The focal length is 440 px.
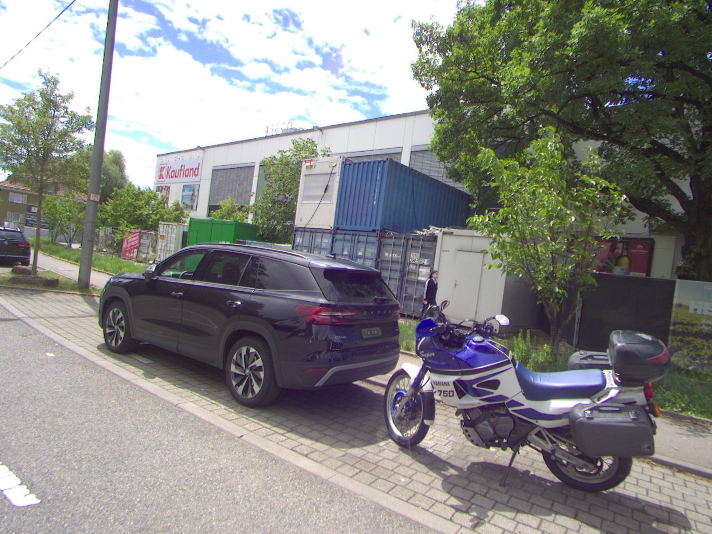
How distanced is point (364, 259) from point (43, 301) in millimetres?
9544

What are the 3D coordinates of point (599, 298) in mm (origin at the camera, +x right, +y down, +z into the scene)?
(5759, 724, 10202)

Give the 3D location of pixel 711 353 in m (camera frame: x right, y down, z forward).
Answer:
(7.25, 1.69, 8.73)

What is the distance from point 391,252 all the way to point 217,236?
38.9ft

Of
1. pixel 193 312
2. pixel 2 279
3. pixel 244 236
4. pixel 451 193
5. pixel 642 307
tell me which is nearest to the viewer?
pixel 193 312

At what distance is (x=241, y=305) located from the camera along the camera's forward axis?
15.6 feet

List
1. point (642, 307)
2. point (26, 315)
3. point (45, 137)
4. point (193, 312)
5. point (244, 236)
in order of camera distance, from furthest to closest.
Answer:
point (244, 236), point (45, 137), point (642, 307), point (26, 315), point (193, 312)

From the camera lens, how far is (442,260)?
542 inches

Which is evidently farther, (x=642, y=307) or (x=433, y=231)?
(x=433, y=231)

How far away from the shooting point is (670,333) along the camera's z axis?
920 centimetres

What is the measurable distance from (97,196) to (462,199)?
13785mm

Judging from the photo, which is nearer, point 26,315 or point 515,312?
point 26,315

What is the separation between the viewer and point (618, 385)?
3.08 m

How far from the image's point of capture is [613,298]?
999 cm

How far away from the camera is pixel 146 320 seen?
582 centimetres

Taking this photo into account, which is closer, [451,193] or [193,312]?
[193,312]

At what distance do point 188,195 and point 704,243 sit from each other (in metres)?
43.6

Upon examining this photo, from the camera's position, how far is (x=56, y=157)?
45.7ft

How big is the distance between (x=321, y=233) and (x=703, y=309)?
40.9ft

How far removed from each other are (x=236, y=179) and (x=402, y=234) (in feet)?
94.4

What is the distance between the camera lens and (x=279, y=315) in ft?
15.2

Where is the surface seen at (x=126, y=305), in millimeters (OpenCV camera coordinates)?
(-3177, 511, 6151)

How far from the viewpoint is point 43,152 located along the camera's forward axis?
13.4 metres
